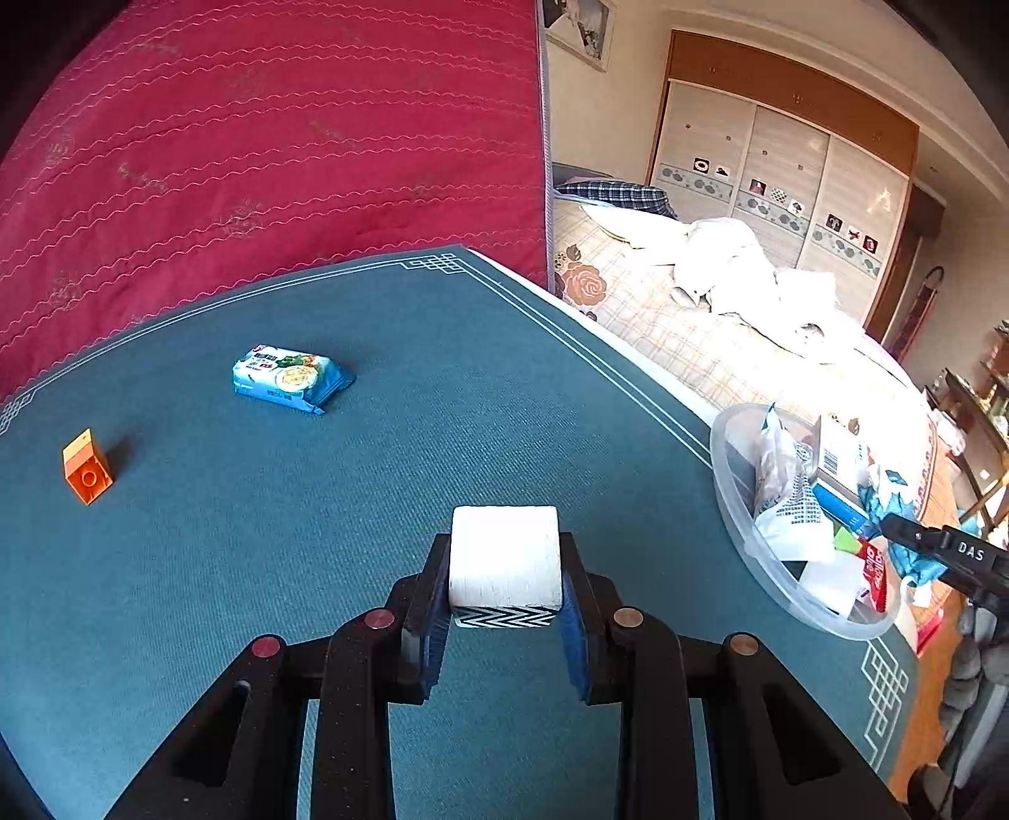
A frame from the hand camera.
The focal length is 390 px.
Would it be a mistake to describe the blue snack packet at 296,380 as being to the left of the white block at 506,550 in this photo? no
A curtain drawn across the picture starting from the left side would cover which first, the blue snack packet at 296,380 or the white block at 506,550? the blue snack packet
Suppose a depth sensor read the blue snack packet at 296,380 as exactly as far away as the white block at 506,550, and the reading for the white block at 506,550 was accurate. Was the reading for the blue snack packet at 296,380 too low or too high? too low
